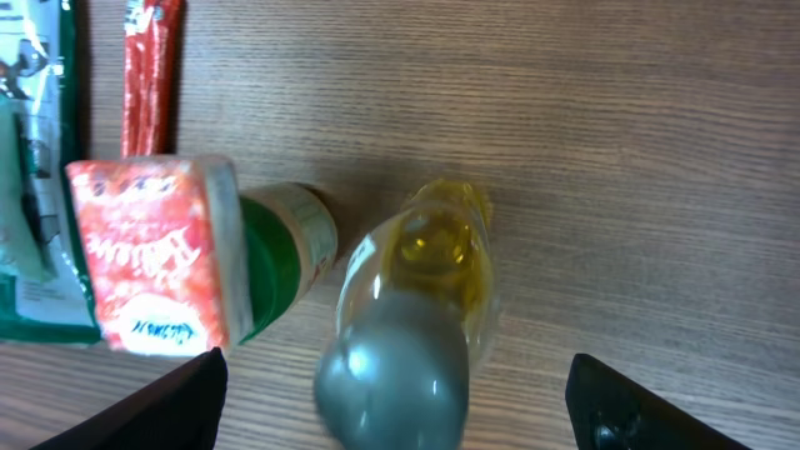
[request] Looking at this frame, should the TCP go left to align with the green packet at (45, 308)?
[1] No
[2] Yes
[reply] [2]
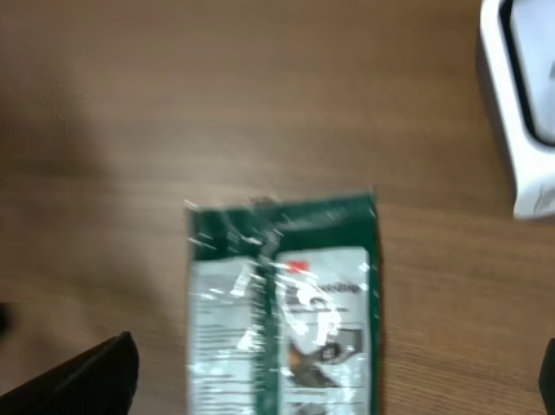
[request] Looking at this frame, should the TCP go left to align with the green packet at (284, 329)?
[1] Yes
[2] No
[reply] [1]
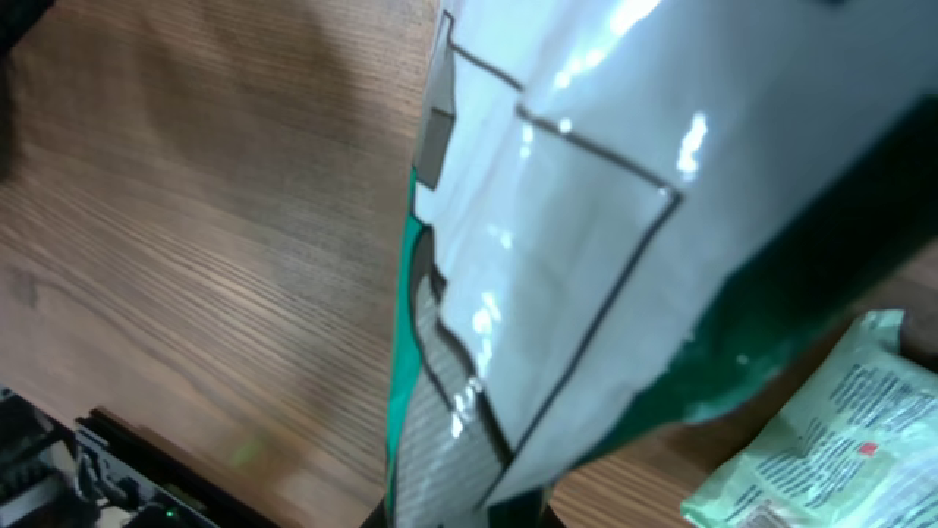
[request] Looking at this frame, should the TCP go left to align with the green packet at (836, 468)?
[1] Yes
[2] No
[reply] [2]
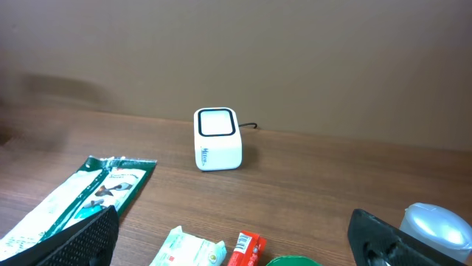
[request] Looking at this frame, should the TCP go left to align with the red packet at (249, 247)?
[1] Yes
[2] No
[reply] [2]
